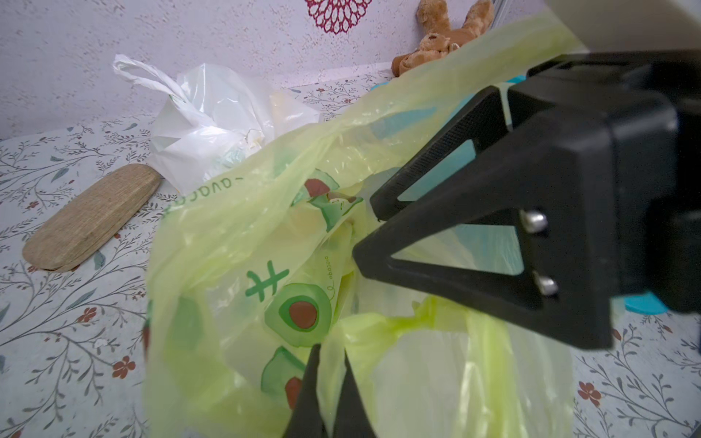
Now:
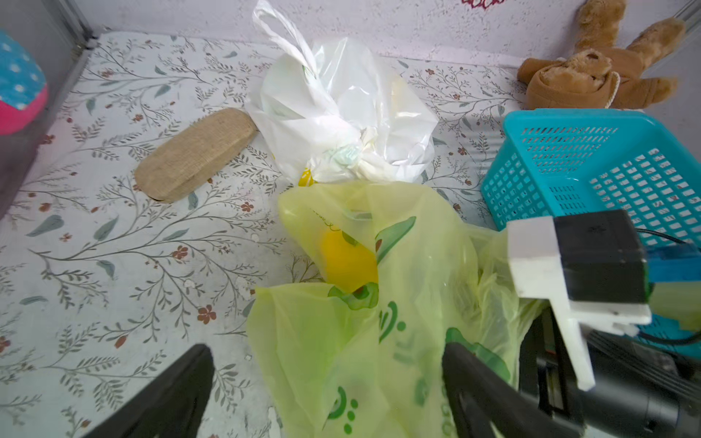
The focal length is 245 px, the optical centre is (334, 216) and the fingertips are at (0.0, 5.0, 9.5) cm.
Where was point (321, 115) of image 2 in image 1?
[197, 129]
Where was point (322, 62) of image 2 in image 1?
[189, 89]
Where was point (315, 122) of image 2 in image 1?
[193, 137]
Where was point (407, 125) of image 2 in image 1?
[295, 124]
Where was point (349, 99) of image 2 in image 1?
[223, 111]
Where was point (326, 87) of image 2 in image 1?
[199, 108]
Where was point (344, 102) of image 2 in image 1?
[219, 114]
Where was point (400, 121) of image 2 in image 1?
[288, 123]
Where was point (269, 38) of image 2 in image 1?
[132, 82]
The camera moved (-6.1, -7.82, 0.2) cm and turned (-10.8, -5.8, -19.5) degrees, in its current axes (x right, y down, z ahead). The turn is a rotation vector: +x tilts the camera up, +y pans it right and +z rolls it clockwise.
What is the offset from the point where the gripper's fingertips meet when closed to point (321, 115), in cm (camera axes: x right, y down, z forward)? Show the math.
Match in image 1: (197, 129)
Lens distortion: small
Corrected for the turn = (197, 129) rotated by (10.8, 5.8, 19.5) degrees = (261, 38)
Disparity in y = 38 − 115 = -77 px
Pixels from centre = 38 − 216 = -178 px
Depth = (focal length × move down − pixels from centre × move ahead) / disparity = (245 × (-7.82) − (-178) × 0.2) / (-77) = (-1915.9 − (-35.6)) / (-77) = -1880.3 / (-77) = 24.4 cm
Right of the camera ≈ -1.2 cm
Down from the camera ≈ -9.4 cm
Offset = (right, down, depth) − fingertips = (-1.2, -9.4, 24.4) − (0.0, 5.0, 9.5) = (-1.2, -14.4, 14.9) cm
Would the fingertips close on that exact spot? no
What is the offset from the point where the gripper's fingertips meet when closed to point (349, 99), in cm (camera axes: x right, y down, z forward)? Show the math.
Match in image 1: (223, 111)
Lens distortion: small
Corrected for the turn = (223, 111) rotated by (10.8, 5.8, 19.5) degrees = (292, 25)
Disparity in y = 25 − 99 = -74 px
Pixels from centre = 25 − 216 = -191 px
Depth = (focal length × move down − pixels from centre × move ahead) / disparity = (245 × (-7.82) − (-191) × 0.2) / (-74) = (-1915.9 − (-38.2)) / (-74) = -1877.7 / (-74) = 25.4 cm
Right of the camera ≈ 1.6 cm
Down from the camera ≈ -11.4 cm
Offset = (right, down, depth) − fingertips = (1.6, -11.4, 25.4) − (0.0, 5.0, 9.5) = (1.6, -16.4, 15.9) cm
Would the fingertips close on that exact spot? no
